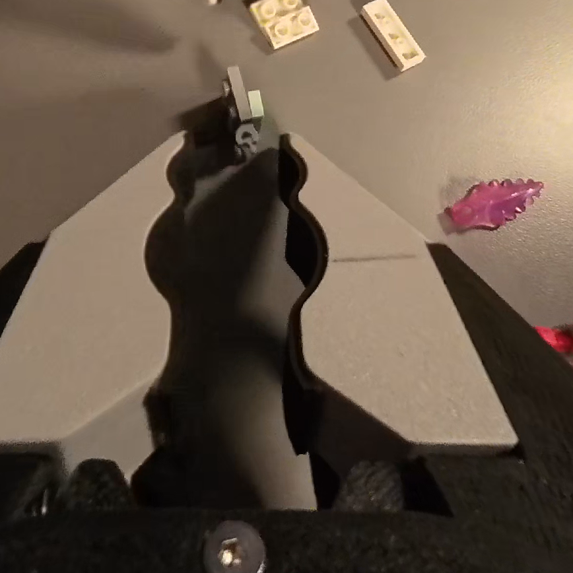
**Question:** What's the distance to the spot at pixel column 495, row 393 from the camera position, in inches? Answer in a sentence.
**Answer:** It's 3 inches away.

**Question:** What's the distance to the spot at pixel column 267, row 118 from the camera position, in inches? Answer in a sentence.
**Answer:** It's 6 inches away.

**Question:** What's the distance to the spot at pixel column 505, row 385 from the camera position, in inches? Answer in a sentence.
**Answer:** It's 3 inches away.

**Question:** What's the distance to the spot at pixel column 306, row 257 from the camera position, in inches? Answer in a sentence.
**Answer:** It's 4 inches away.

